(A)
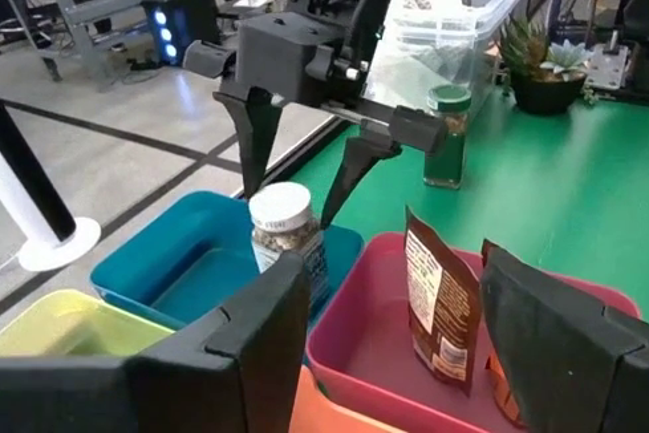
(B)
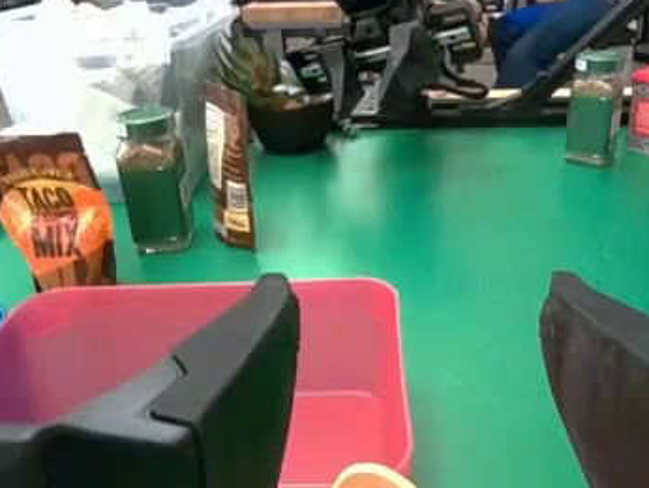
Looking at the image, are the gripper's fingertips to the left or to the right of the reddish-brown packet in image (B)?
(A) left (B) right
B
